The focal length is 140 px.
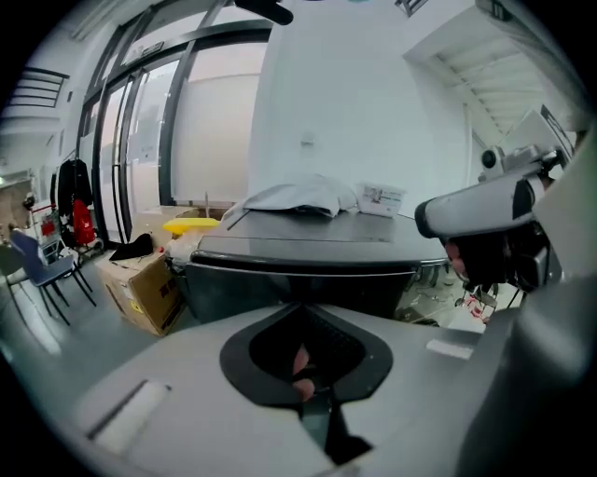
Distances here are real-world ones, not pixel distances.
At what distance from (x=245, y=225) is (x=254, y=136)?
0.876 meters

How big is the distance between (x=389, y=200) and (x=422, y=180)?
1014mm

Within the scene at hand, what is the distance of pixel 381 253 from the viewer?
0.423ft

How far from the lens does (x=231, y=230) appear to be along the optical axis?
0.151 m

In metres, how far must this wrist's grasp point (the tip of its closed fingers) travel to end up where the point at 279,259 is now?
0.043

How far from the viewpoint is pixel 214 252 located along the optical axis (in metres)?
0.114

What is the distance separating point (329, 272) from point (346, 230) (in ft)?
0.303

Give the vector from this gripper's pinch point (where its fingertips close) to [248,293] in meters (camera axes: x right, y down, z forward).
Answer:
(-0.052, -0.005, 0.000)

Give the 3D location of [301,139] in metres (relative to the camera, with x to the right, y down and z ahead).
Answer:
(0.009, -0.636, 0.817)

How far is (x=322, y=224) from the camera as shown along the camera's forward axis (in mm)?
217

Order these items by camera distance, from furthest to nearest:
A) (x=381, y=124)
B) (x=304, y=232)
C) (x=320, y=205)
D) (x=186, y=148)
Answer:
(x=186, y=148)
(x=381, y=124)
(x=320, y=205)
(x=304, y=232)

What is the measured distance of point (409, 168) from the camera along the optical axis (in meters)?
0.903

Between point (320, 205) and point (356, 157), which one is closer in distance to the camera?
point (320, 205)

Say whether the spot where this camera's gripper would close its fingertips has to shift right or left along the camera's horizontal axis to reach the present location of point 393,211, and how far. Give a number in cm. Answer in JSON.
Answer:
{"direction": "right", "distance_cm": 27.9}

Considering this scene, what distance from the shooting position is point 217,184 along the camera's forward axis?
1.129m

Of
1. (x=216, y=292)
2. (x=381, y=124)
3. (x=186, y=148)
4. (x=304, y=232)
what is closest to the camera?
(x=216, y=292)

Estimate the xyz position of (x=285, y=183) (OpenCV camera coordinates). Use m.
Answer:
(-0.030, -0.110, 0.281)

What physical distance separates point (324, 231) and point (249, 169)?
0.854 metres

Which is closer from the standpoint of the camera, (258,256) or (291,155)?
(258,256)

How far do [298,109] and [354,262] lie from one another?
3.482 ft

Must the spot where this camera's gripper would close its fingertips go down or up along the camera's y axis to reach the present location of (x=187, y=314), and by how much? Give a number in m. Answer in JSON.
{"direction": "down", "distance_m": 0.509}

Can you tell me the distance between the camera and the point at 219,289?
0.109 m

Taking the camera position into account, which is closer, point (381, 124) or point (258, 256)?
point (258, 256)

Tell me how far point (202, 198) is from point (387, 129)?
167.5cm

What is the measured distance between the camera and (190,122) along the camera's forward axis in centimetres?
87.9

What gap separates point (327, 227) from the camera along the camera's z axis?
19.6cm

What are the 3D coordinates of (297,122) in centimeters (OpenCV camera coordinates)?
(-2.2, -74.3, 77.4)
